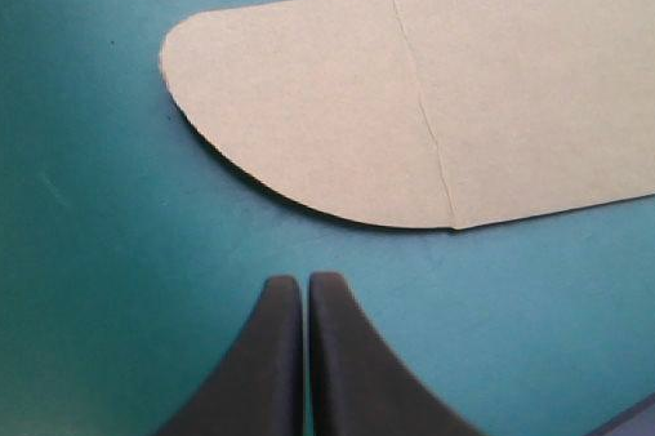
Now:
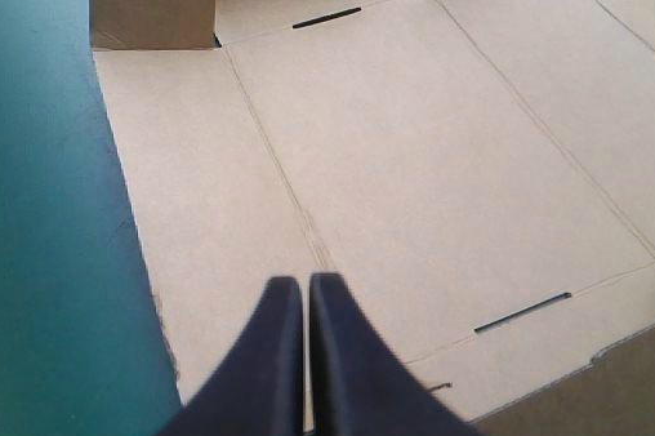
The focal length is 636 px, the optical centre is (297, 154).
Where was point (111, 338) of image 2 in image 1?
[6, 34]
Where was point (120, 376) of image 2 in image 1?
[22, 84]
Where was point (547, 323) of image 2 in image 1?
[633, 13]
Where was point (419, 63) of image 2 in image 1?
out of view
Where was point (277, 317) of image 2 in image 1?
on the gripper
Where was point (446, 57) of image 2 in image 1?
out of view
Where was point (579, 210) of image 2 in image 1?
out of view
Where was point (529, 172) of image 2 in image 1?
out of view
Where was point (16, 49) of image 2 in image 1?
out of view
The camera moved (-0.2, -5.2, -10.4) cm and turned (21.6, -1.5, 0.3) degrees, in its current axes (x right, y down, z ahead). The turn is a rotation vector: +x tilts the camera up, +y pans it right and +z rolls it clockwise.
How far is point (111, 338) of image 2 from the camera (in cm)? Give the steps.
Same point in image 1: (6, 34)
Lens distortion: small
With the camera's turn undone = (6, 34) rotated by (-21.6, 1.5, -0.3) degrees = (26, 278)
Parallax in x = 26 - 111 = -85 px
Pixels from centre = 26 - 297 = -271 px
Depth = (focal length × move right - pixels from centre × move ahead) / parallax = (636 × (-0.2) - (-271) × (-10.4)) / (-85) = (-127.2 - 2818.4) / (-85) = -2945.6 / (-85) = 34.7 cm
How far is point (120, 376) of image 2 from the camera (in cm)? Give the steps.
Same point in image 1: (22, 84)
Lens distortion: small
With the camera's turn undone = (22, 84) rotated by (-21.6, 1.5, -0.3) degrees = (34, 329)
Parallax in x = 34 - 120 = -86 px
Pixels from centre = 34 - 297 = -263 px
Depth = (focal length × move right - pixels from centre × move ahead) / parallax = (636 × (-0.2) - (-263) × (-10.4)) / (-86) = (-127.2 - 2735.2) / (-86) = -2862.4 / (-86) = 33.3 cm
